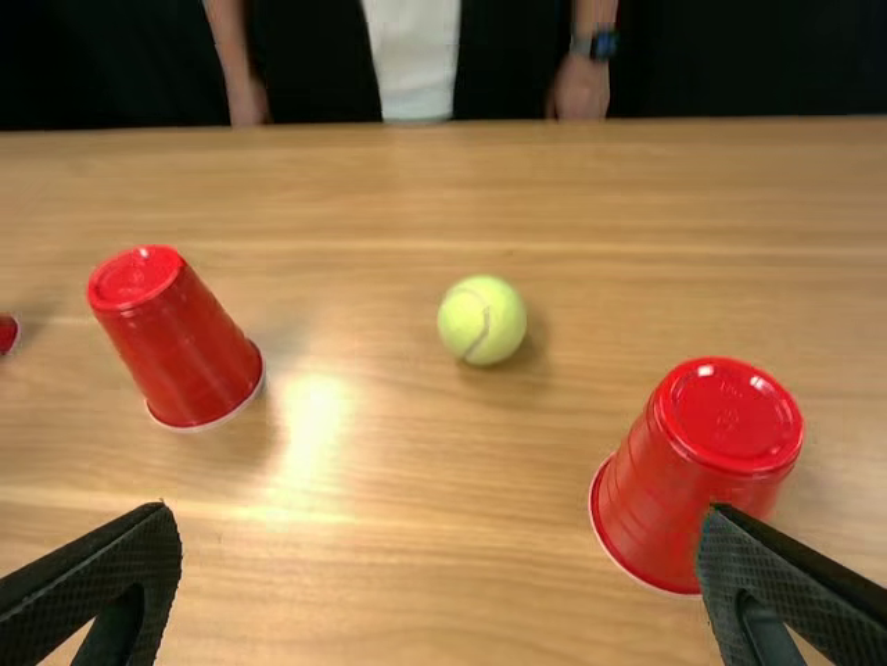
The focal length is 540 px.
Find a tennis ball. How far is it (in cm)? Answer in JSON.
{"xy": [481, 315], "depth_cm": 37.1}
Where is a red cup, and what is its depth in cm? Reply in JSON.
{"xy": [715, 436], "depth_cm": 23.5}
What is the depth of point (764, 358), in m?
0.394
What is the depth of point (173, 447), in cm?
39.4
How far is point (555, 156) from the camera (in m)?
0.598
